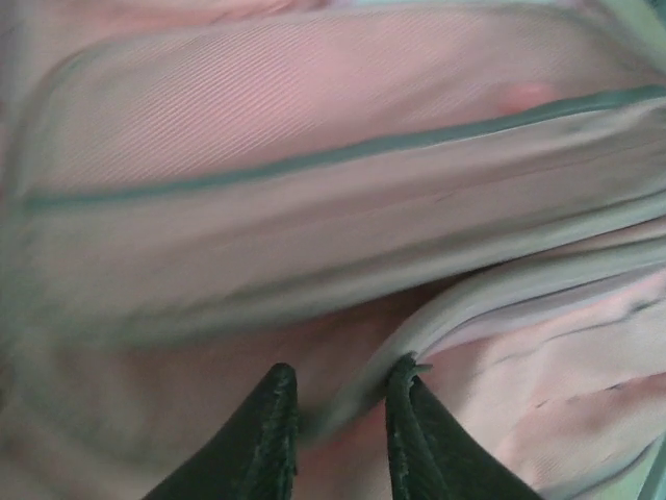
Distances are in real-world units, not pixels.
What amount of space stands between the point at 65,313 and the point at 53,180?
1.91 inches

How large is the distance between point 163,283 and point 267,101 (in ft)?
0.274

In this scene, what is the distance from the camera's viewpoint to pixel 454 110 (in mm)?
180

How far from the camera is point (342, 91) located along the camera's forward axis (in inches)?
6.87

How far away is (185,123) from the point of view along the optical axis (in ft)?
0.524

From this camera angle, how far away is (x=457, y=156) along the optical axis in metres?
0.173

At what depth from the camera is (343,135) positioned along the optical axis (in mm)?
170

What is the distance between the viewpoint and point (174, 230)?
0.149 m

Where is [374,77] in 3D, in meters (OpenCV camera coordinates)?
(0.019, -0.076, 0.179)

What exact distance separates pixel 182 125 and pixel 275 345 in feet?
0.304

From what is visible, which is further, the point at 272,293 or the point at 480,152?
the point at 480,152

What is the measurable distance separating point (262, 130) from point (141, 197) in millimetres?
53

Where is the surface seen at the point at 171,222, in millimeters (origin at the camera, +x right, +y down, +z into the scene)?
(-58, -10, 150)

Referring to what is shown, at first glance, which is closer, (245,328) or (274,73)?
(245,328)

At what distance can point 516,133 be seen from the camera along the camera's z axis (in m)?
0.181

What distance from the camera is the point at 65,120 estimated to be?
0.152 metres

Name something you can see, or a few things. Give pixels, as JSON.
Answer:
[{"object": "bag", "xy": [489, 302]}]
